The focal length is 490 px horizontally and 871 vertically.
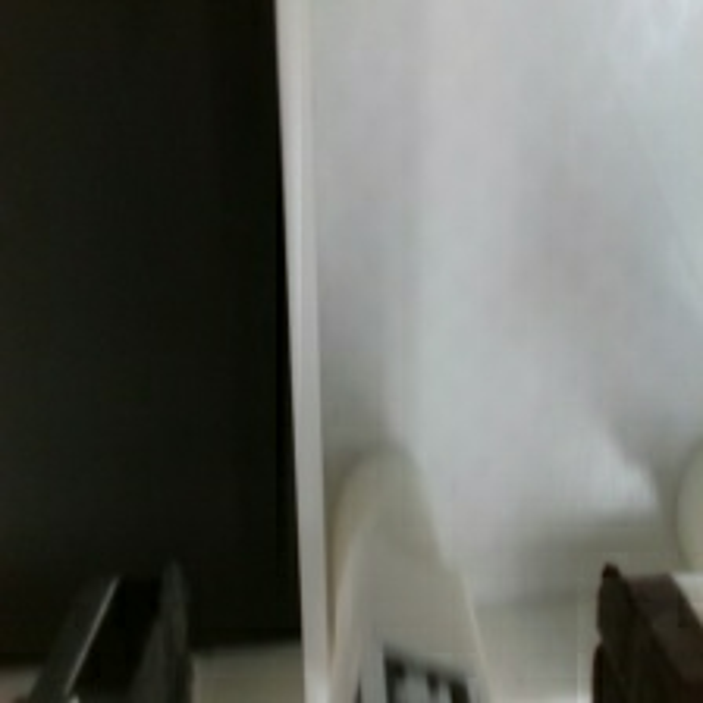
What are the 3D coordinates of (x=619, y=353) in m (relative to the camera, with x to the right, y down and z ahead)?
(0.083, 0.001, 0.157)

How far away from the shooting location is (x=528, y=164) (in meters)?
0.142

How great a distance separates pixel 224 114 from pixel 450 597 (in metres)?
0.093

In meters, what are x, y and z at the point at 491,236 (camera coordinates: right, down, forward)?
(0.040, -0.018, 0.146)

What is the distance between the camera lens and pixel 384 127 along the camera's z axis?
0.451ft

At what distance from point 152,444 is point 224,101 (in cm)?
6.4

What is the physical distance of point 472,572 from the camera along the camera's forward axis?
0.172 m

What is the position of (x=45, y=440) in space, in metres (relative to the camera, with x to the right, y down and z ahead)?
(-0.095, 0.016, 0.152)

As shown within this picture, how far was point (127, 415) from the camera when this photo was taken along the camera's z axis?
0.152 m

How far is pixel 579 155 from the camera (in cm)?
14.2

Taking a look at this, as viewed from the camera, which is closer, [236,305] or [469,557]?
[236,305]

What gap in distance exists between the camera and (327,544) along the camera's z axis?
0.516 feet

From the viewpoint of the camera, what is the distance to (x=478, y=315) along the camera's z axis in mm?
152

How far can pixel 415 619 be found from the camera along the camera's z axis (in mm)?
119

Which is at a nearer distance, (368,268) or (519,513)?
(368,268)

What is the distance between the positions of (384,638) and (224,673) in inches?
3.00

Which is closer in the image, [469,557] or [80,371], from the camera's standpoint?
[80,371]

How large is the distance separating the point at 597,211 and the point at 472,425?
51mm

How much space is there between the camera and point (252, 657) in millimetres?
169

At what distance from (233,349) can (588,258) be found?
0.108m
